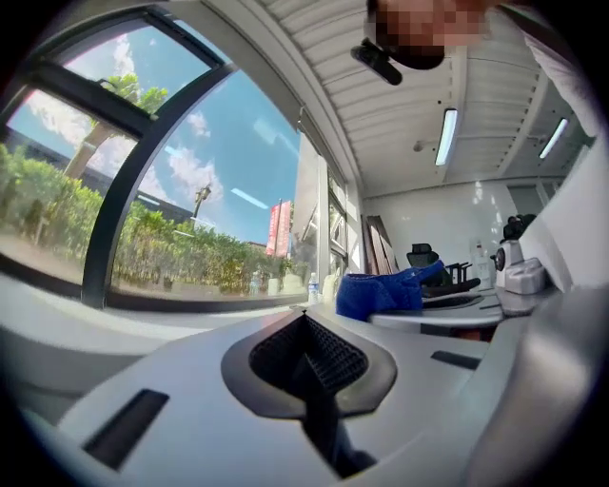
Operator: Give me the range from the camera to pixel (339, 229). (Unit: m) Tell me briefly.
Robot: The depth of pixel (339, 229) is 2.658m.
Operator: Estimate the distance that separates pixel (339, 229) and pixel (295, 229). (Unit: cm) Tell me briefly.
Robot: The real-world distance between pixel (339, 229) and pixel (295, 229) is approximately 146.5cm.
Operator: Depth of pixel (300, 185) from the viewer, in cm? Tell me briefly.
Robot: The range from the camera to pixel (300, 185) is 153.3cm.
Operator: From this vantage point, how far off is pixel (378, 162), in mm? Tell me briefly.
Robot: The depth of pixel (378, 162) is 2584mm.
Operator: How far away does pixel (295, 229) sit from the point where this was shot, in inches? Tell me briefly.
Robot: Pixel (295, 229) appears at a camera distance of 55.5in.
